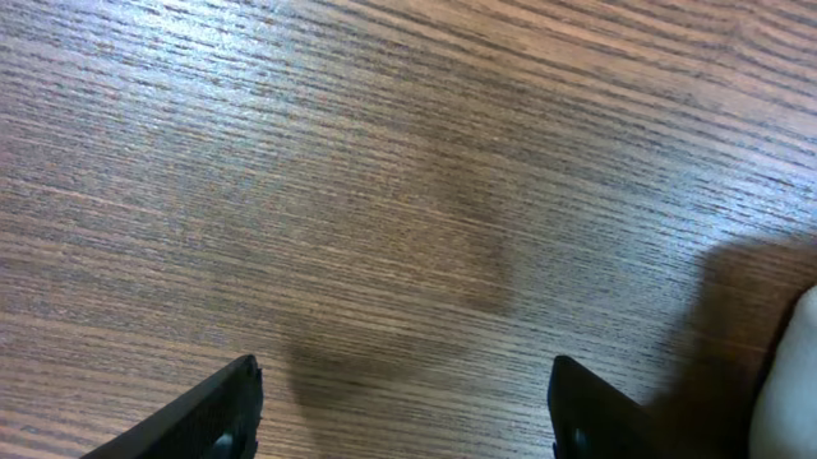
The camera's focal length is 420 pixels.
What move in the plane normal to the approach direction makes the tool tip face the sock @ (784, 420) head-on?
Right by 4.3 in, then down by 1.1 in

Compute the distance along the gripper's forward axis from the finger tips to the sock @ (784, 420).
0.5 in

